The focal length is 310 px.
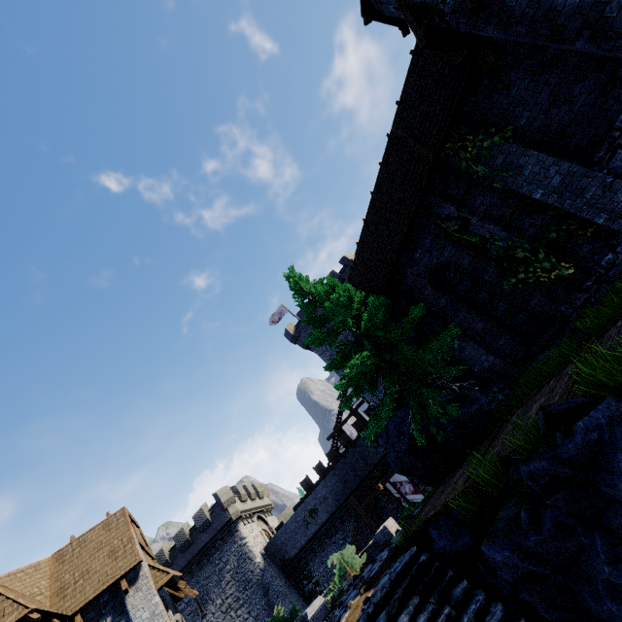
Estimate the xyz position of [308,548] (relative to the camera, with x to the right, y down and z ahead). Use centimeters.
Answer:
(-23, 2246, 2939)

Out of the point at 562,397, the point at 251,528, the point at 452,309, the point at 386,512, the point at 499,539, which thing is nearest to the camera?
the point at 499,539

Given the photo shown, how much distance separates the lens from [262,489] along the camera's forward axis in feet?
133

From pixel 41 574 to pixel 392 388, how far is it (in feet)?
54.0

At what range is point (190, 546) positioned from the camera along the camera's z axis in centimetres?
3042

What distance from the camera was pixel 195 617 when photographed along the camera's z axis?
28.2 m

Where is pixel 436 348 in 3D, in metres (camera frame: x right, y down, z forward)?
(3.66, 1.09, 9.05)

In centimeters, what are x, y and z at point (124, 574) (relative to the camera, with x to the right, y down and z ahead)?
(-734, 1041, 1227)

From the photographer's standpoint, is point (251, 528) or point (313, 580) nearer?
point (313, 580)

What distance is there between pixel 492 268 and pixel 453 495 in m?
6.81

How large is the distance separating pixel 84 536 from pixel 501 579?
690 inches

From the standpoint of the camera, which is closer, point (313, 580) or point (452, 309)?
point (452, 309)

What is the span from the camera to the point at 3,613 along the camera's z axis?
9312 millimetres

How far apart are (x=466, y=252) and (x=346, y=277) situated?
76.1ft

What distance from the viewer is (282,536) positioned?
99.9ft

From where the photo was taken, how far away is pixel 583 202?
7.57 m

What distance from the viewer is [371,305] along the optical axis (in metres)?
11.0

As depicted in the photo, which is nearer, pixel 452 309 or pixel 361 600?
pixel 361 600

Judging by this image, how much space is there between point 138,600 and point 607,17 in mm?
20391

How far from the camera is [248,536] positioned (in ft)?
99.6

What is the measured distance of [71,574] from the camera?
12.8 m

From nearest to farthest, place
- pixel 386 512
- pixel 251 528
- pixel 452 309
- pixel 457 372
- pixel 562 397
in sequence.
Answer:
pixel 562 397, pixel 457 372, pixel 452 309, pixel 386 512, pixel 251 528

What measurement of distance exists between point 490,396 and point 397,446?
11.5 feet
